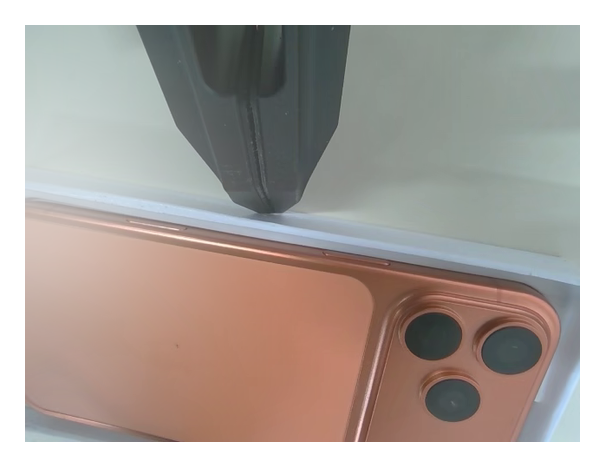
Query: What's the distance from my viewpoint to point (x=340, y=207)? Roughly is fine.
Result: 4 in
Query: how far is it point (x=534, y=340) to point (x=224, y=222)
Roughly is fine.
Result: 3 in
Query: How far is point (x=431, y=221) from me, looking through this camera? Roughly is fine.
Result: 4 in
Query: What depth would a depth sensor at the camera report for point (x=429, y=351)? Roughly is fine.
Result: 3 in
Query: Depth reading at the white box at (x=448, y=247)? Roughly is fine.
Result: 4 in
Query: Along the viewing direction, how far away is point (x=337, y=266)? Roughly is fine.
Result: 3 in
